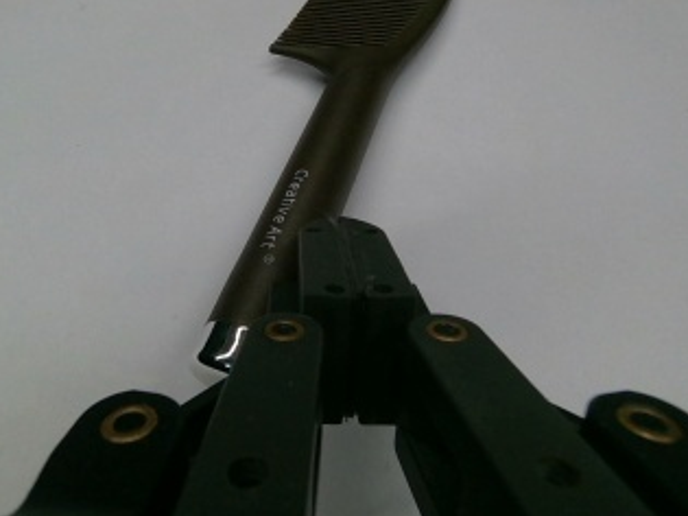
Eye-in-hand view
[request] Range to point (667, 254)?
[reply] 12.8 centimeters
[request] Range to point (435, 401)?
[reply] 6.3 centimeters
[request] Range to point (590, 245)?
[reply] 12.8 centimeters
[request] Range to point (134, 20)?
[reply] 17.3 centimeters
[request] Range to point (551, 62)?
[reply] 16.7 centimeters
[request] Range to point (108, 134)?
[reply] 14.1 centimeters
